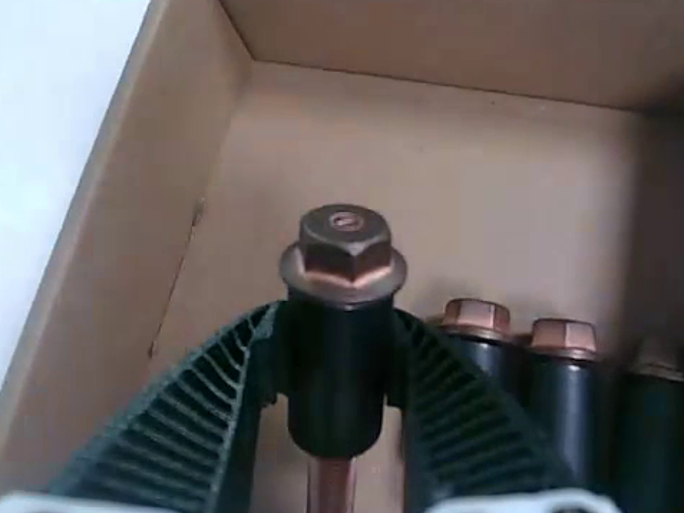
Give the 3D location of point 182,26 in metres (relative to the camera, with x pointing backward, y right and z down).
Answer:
(-0.168, -0.042, -0.060)

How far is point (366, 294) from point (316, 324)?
0.44 inches

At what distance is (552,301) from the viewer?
171 mm

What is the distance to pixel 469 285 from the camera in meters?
0.176

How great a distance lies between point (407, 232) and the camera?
0.184 meters

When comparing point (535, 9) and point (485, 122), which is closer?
point (535, 9)

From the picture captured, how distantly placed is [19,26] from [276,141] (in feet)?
0.368

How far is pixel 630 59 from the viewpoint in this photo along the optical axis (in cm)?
16.3

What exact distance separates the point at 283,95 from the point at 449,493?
148 millimetres

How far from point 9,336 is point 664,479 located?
7.04 inches

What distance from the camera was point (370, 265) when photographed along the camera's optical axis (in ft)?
0.372

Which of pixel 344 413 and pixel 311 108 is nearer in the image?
pixel 344 413

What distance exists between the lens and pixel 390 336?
0.124 m

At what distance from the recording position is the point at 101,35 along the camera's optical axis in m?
0.227

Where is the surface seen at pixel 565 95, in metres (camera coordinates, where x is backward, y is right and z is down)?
(-0.184, 0.065, -0.047)

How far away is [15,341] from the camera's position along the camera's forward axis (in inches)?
7.67
